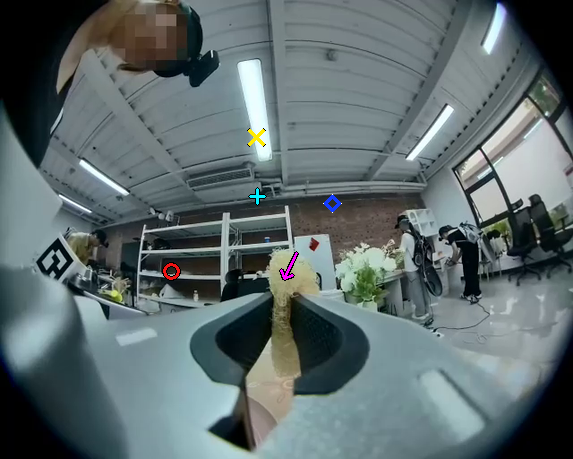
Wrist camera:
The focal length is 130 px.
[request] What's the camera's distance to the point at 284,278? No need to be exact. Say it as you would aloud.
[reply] Ten centimetres.
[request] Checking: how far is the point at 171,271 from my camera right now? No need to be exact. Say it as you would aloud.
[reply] Two hundred thirty-one centimetres.
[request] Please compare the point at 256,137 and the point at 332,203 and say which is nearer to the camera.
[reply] The point at 256,137.
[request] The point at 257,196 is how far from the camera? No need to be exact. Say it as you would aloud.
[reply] Two hundred seventy-one centimetres.
